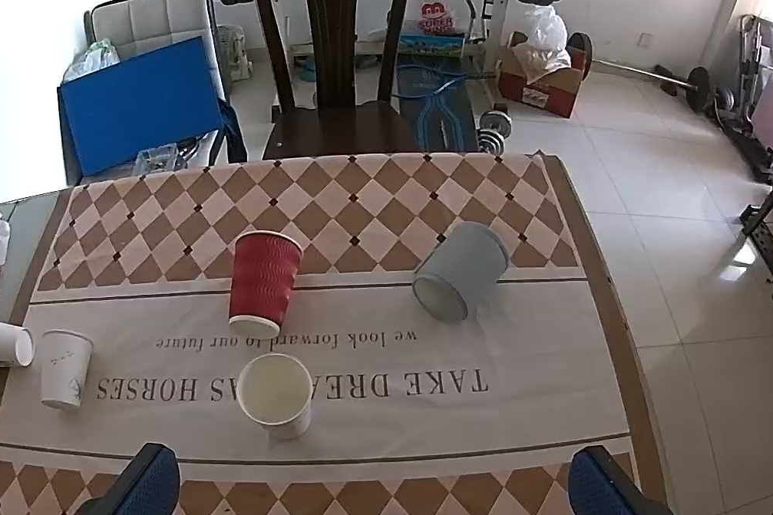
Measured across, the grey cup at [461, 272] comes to 8 centimeters.
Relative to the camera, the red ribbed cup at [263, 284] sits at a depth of 54 centimeters.
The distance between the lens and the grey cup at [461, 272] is 53 centimeters.
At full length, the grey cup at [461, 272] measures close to 13 centimeters.
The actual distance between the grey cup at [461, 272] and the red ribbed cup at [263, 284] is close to 23 centimeters.
